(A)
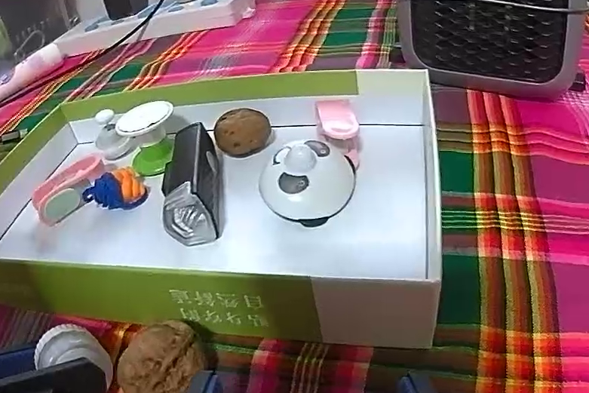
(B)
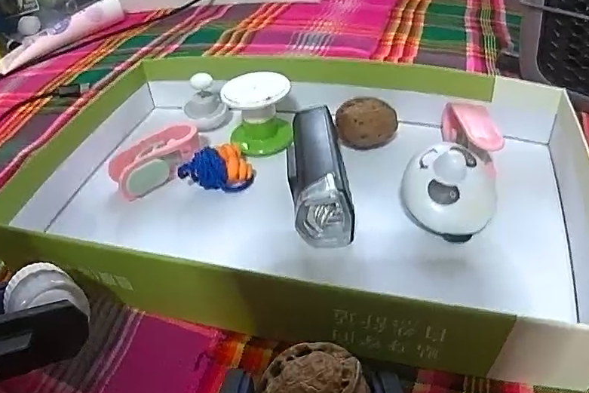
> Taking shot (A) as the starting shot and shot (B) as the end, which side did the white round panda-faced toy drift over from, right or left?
Left.
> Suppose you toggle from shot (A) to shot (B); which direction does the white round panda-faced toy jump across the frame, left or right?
Right.
